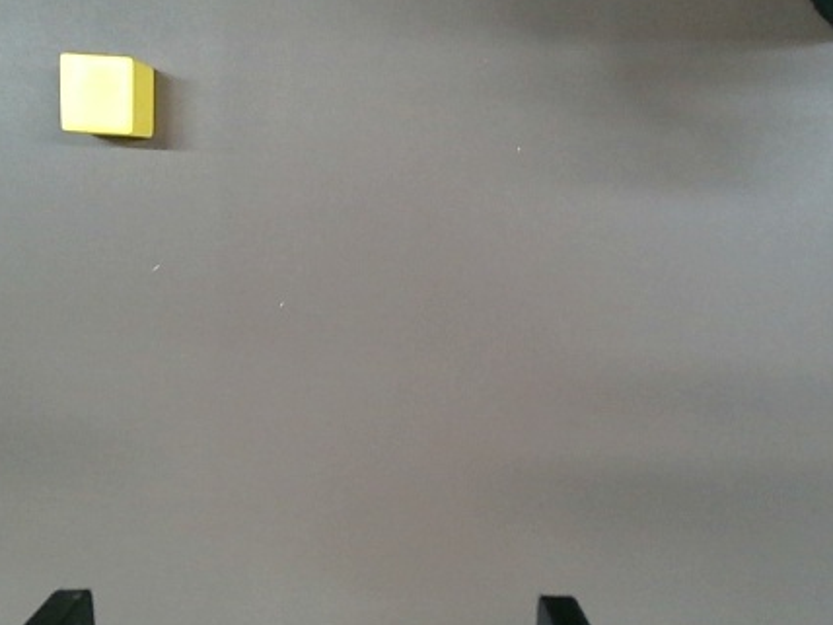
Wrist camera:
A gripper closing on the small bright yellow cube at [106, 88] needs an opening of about 0.062 meters.
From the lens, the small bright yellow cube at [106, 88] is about 0.500 meters away.
